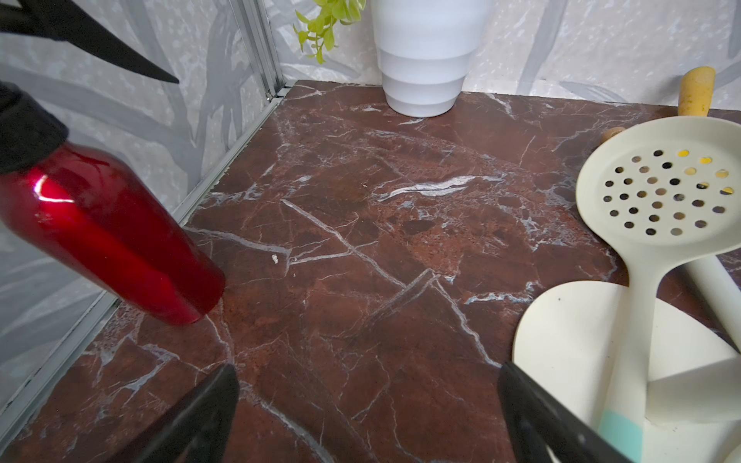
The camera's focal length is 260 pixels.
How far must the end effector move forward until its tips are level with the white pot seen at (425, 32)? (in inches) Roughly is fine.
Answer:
around 9 in
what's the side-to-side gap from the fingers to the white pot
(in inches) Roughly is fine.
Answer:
2 in right
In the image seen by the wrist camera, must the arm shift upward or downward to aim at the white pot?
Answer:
up
